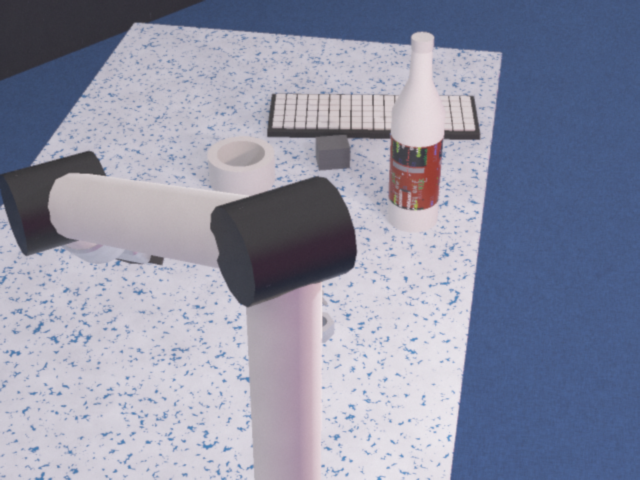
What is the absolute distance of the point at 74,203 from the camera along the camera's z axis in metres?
0.86

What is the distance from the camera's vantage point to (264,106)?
1967 mm

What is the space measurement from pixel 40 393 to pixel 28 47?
266.8cm

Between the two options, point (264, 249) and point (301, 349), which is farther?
point (301, 349)

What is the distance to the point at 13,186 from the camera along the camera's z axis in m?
0.88

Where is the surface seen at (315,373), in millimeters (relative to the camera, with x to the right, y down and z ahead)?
(-3, 96, 802)

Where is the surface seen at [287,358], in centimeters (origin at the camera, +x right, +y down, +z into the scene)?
(-2.3, 8.2, 77.6)

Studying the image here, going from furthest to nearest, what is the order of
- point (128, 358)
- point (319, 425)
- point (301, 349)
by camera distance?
1. point (128, 358)
2. point (319, 425)
3. point (301, 349)

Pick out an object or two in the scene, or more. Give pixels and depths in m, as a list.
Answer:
- bottle [416, 145]: 1.574 m

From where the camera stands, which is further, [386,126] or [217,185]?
[386,126]

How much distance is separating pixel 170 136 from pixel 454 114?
0.48 meters

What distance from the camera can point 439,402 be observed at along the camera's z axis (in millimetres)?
1380

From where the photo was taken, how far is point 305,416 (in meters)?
0.82

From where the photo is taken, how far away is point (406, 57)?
211.3 cm

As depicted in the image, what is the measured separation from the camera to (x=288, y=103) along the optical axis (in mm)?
1941

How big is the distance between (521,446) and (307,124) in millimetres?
989

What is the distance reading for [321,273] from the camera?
2.409ft

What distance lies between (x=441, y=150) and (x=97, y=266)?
0.52m
